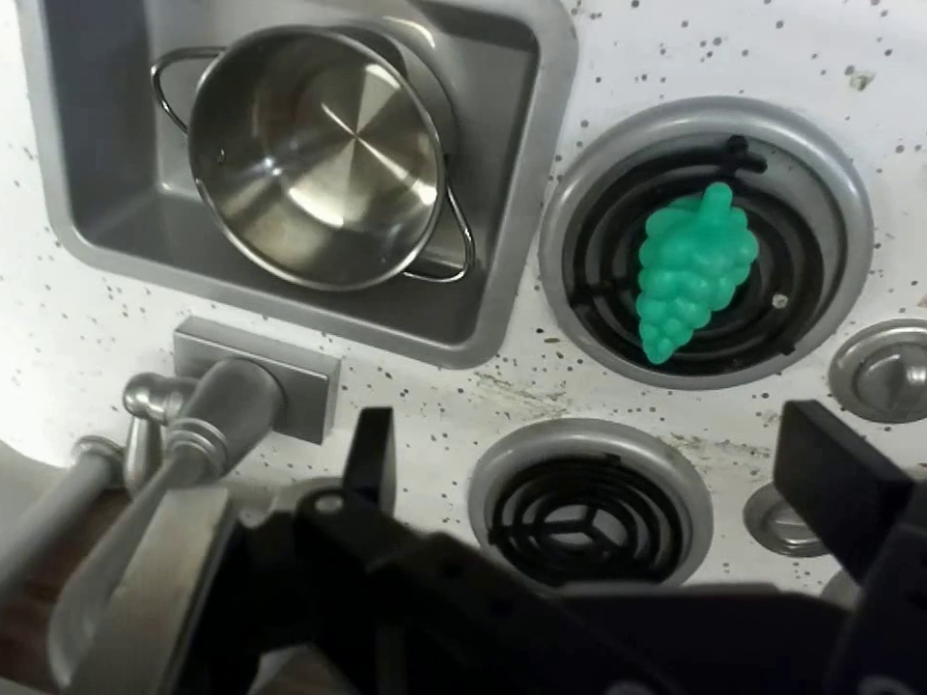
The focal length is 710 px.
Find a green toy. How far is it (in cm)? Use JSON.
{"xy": [693, 255], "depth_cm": 26.1}
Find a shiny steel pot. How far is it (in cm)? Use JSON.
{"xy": [322, 164], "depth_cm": 38.0}
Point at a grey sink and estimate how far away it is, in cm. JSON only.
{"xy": [524, 222], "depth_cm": 32.4}
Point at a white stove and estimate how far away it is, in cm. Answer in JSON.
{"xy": [911, 265], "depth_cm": 29.3}
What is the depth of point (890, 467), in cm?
12.8
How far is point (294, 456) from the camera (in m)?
0.44
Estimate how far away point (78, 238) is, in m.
0.38
